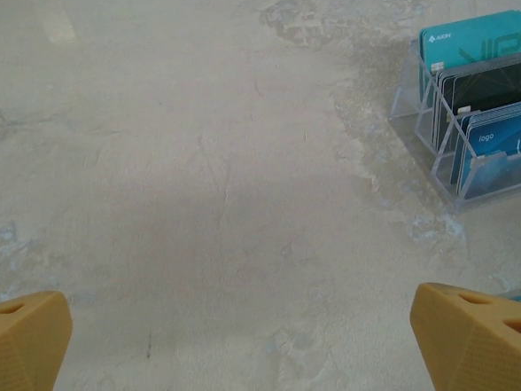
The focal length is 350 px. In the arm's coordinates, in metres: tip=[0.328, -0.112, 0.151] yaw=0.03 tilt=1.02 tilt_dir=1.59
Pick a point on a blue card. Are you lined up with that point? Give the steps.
Blue card: at (494, 138)
Where the gripper would land if lowered straight down: (229, 353)
Offset right in the picture ~ 0.182 m
Offset up in the picture ~ 0.130 m
Picture right, in the arm's axes = (cos(yaw), sin(yaw)) = (cos(0.03), sin(0.03)) = (1.000, 0.030)
Picture up, in the arm's axes = (-sin(yaw), cos(yaw)) = (-0.030, 1.000)
Move = offset right * picture right + offset up * picture up = 0.182 * (1.000, 0.030) + 0.130 * (-0.030, 1.000) = (0.178, 0.135) m
New position = tip + move = (0.328, -0.112) + (0.178, 0.135) = (0.506, 0.023) m
Length of the move = sqrt(0.178**2 + 0.135**2) = 0.223 m
Lined up (within 0.02 m)? 0.223 >= 0.02, so no
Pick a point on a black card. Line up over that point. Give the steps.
Black card: at (486, 89)
Where the gripper would land if lowered straight down: (229, 353)
Offset right in the picture ~ 0.182 m
Offset up in the picture ~ 0.165 m
Picture right, in the arm's axes = (cos(yaw), sin(yaw)) = (cos(0.03), sin(0.03)) = (1.000, 0.030)
Picture up, in the arm's axes = (-sin(yaw), cos(yaw)) = (-0.030, 1.000)
Move = offset right * picture right + offset up * picture up = 0.182 * (1.000, 0.030) + 0.165 * (-0.030, 1.000) = (0.177, 0.170) m
New position = tip + move = (0.328, -0.112) + (0.177, 0.170) = (0.505, 0.058) m
Length of the move = sqrt(0.177**2 + 0.170**2) = 0.245 m
Lined up before moving (within 0.02 m)? 0.245 >= 0.02, so no
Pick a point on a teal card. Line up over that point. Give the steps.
Teal card: at (472, 41)
Where the gripper would land if lowered straight down: (229, 353)
Offset right in the picture ~ 0.180 m
Offset up in the picture ~ 0.205 m
Picture right, in the arm's axes = (cos(yaw), sin(yaw)) = (cos(0.03), sin(0.03)) = (1.000, 0.030)
Picture up, in the arm's axes = (-sin(yaw), cos(yaw)) = (-0.030, 1.000)
Move = offset right * picture right + offset up * picture up = 0.180 * (1.000, 0.030) + 0.205 * (-0.030, 1.000) = (0.174, 0.210) m
New position = tip + move = (0.328, -0.112) + (0.174, 0.210) = (0.502, 0.098) m
Length of the move = sqrt(0.174**2 + 0.210**2) = 0.273 m
Lined up before moving (within 0.02 m)? 0.273 >= 0.02, so no
